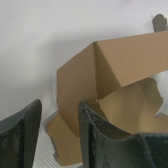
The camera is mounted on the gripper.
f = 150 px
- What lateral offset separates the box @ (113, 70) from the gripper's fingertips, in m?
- Right by 0.048 m.
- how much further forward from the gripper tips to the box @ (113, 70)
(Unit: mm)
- 14 mm.
